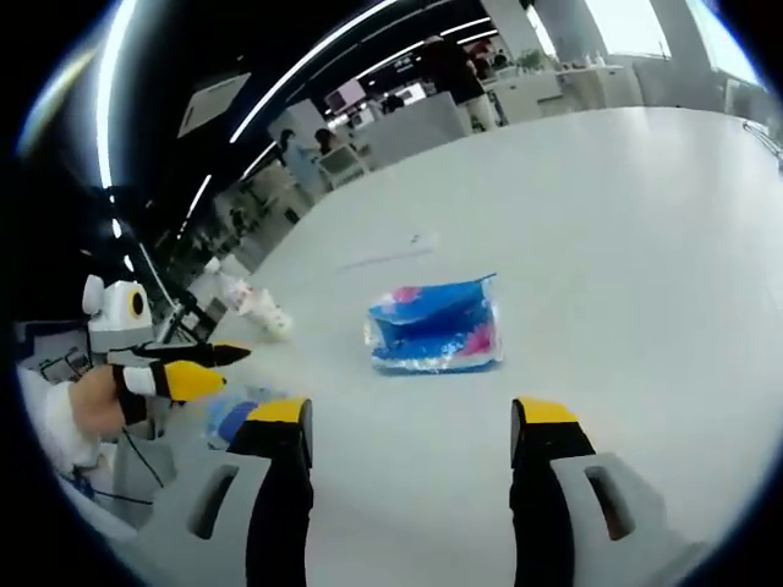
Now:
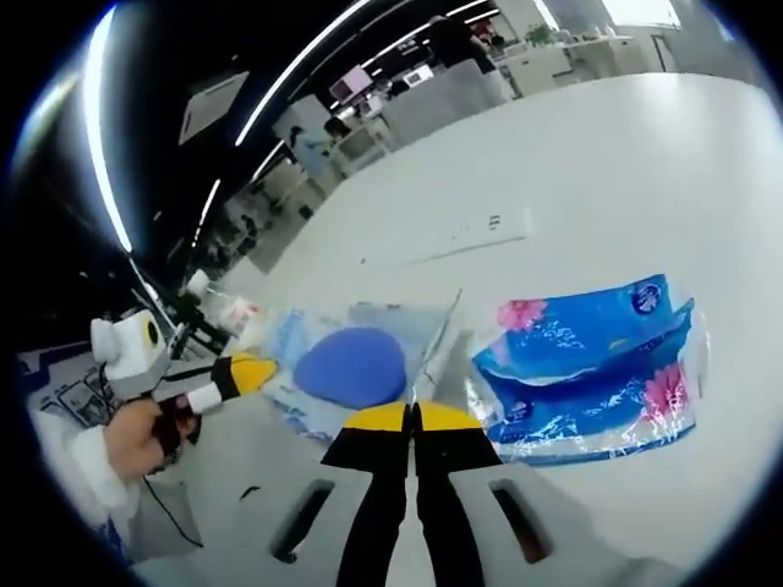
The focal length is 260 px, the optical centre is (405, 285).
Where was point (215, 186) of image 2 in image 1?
[206, 181]
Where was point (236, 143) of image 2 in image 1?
[231, 140]
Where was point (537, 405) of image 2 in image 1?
[405, 342]
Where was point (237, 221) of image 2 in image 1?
[224, 218]
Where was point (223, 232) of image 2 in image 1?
[208, 228]
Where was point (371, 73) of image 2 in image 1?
[366, 85]
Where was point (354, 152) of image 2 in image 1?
[337, 166]
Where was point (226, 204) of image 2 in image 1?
[215, 200]
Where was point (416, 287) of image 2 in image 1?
[360, 281]
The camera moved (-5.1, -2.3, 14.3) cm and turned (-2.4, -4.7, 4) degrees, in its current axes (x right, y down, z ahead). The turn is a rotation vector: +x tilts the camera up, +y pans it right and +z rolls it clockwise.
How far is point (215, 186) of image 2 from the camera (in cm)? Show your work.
Same point in image 1: (206, 181)
Lens distortion: too large to triangulate
Estimated depth ≈ 387.8 cm
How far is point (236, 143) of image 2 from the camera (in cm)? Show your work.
Same point in image 1: (231, 140)
Lens distortion: too large to triangulate
Estimated depth ≈ 367.5 cm
